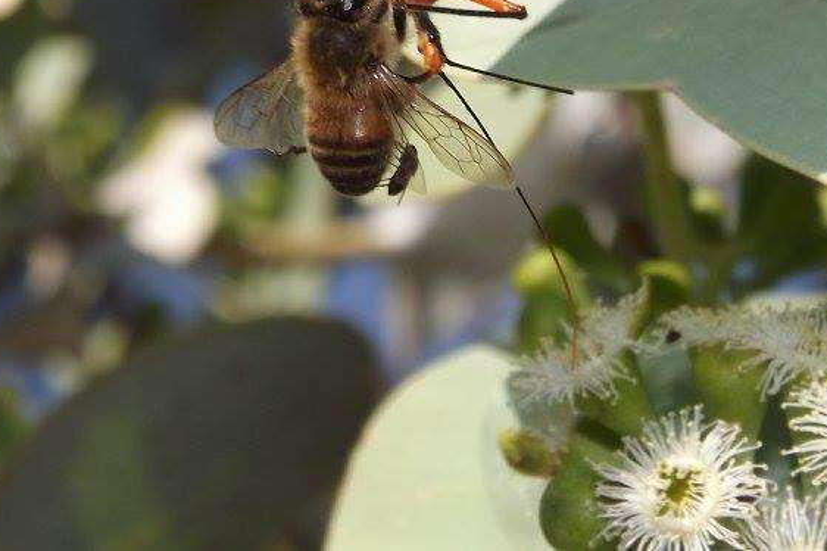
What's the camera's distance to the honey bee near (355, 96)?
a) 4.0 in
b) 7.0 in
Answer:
b
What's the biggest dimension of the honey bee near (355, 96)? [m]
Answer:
0.016 m
